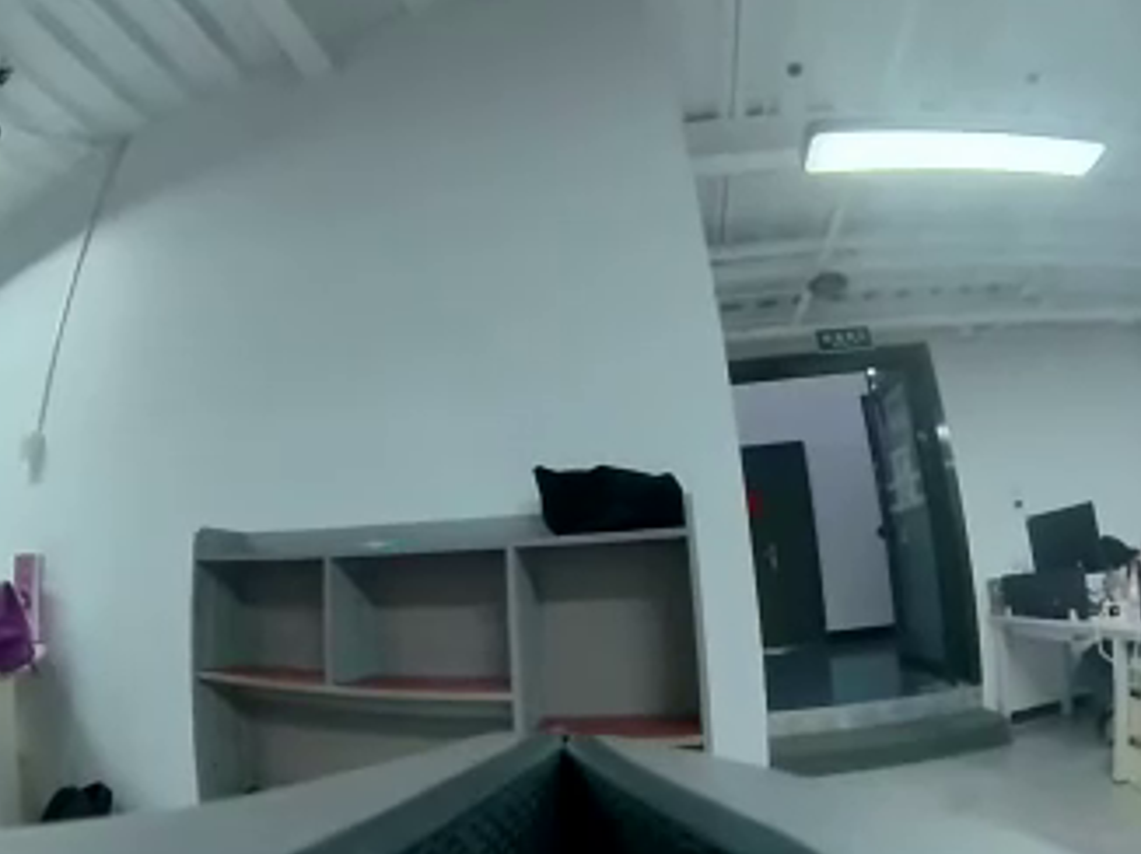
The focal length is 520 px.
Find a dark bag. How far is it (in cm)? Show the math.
Location: (607, 498)
Endpoints: (540, 500), (680, 500)
Size in the image = 680 - 540 = 140 px
Real size: about 21.1 cm
Depth = focal length * real size / size in the image = 520 * 21.1 / 140 = 78.4 cm
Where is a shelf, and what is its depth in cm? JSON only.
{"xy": [456, 628], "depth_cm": 87.4}
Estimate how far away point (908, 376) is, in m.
3.595
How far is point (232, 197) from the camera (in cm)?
128.0
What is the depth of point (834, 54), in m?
1.482
